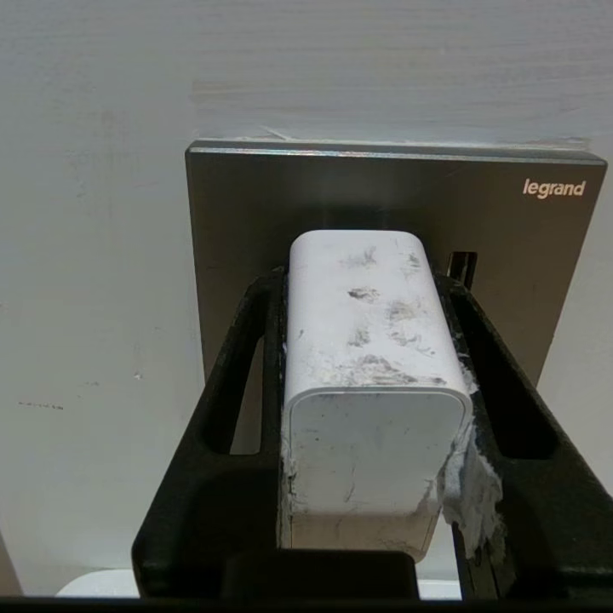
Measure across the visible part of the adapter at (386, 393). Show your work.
Real span ~ 2.8 cm
Edges: (285, 389), (470, 398)
Span in the image = sqrt((470 - 285)**2 + (398 - 389)**2) = 185 px
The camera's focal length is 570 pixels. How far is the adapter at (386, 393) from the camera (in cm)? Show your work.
Distance = focal length * real span / span in the image = 570 * 2.8 / 185 = 8.6 cm
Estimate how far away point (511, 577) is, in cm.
6.7
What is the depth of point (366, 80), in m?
0.112
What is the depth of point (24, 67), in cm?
11.4
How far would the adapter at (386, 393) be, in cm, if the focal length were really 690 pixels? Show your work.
Distance = focal length * real span / span in the image = 690 * 2.8 / 185 = 10.4 cm
